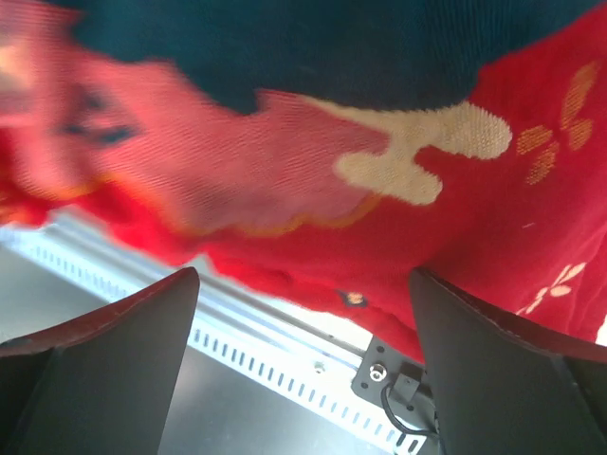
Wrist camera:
Input: Depth of the slotted rail near (275, 352) from the viewer?
Output: Somewhere near 0.341 metres.
Input: Which would the camera see as farther away: the pillowcase near (313, 190) or pixel (19, 314)?
Output: Pixel (19, 314) is more distant.
Input: What depth would a depth sensor at the camera report for pixel (542, 435)?
Output: Estimated at 0.067 metres.
